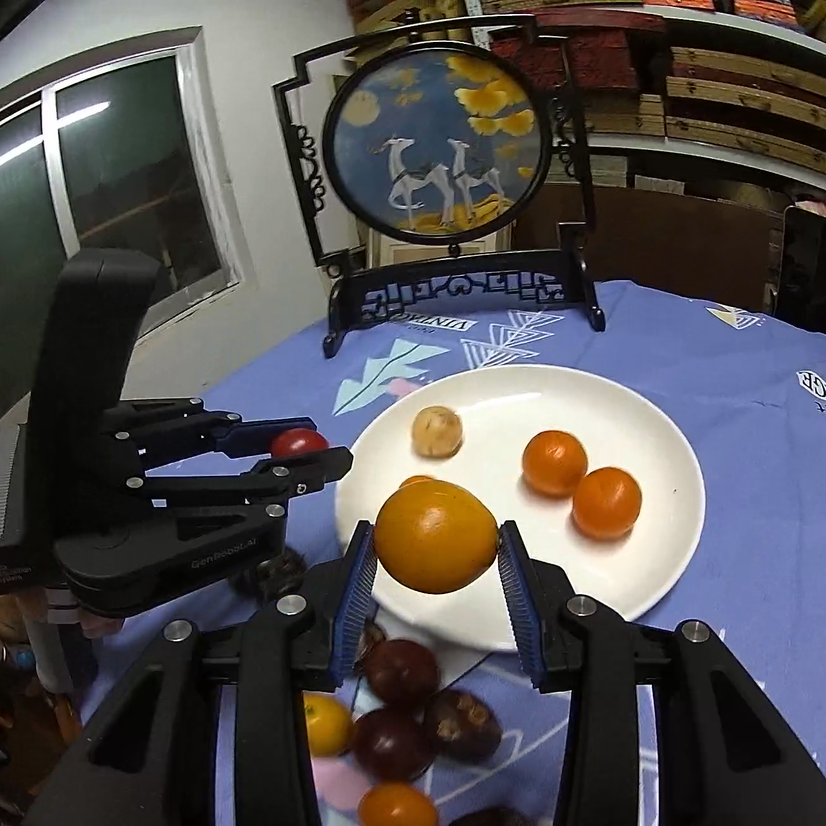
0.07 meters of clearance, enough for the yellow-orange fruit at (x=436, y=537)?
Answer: Yes.
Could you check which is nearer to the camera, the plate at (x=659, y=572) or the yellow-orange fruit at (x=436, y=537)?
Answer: yellow-orange fruit
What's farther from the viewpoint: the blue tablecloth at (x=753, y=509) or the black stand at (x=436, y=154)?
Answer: black stand
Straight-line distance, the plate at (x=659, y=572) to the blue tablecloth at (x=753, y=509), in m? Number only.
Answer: 0.118
